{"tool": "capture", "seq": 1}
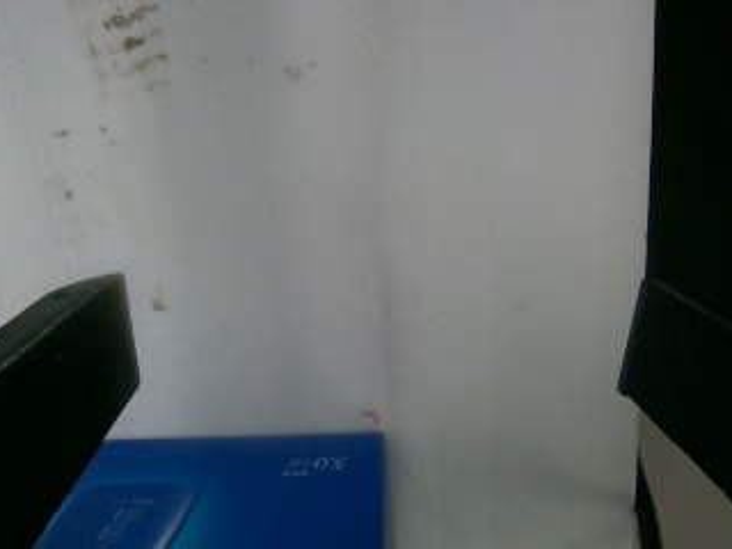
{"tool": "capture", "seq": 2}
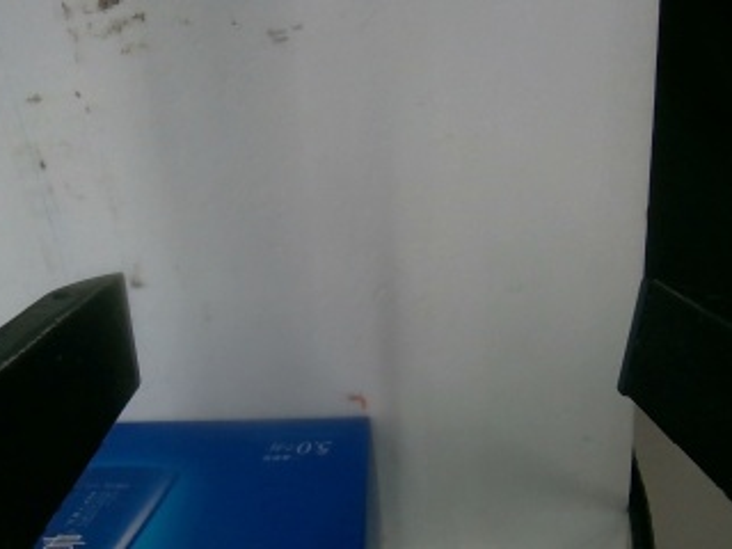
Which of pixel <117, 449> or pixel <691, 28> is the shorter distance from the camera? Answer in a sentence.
Out of pixel <117, 449> and pixel <691, 28>, closest to the camera is pixel <117, 449>.
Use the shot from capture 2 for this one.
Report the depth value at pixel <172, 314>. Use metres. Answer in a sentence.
Seen from the camera, pixel <172, 314> lies at a depth of 0.263 meters.
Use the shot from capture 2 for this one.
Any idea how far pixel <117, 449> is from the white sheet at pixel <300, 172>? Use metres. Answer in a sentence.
Measured point to point, pixel <117, 449> and the white sheet at pixel <300, 172> are 0.178 meters apart.
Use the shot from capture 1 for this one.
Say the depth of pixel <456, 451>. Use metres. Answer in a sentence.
Seen from the camera, pixel <456, 451> lies at a depth of 0.291 meters.
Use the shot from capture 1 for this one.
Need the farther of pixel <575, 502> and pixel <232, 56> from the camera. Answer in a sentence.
Seen from the camera, of pixel <575, 502> and pixel <232, 56> the further one is pixel <575, 502>.
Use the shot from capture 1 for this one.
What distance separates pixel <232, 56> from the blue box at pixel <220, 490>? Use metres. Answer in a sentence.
Going straight from pixel <232, 56> to the blue box at pixel <220, 490> covers 0.215 meters.
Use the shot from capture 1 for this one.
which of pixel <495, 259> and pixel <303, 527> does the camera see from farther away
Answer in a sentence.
Depth comparison of pixel <495, 259> and pixel <303, 527>: the farther is pixel <495, 259>.
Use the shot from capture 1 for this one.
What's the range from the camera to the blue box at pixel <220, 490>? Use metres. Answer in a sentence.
From the lens, the blue box at pixel <220, 490> is about 0.245 meters away.
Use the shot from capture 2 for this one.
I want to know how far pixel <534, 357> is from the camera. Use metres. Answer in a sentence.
Seen from the camera, pixel <534, 357> lies at a depth of 0.264 meters.
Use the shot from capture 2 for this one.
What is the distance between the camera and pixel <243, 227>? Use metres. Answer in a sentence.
The camera sees pixel <243, 227> at a depth of 0.248 meters.
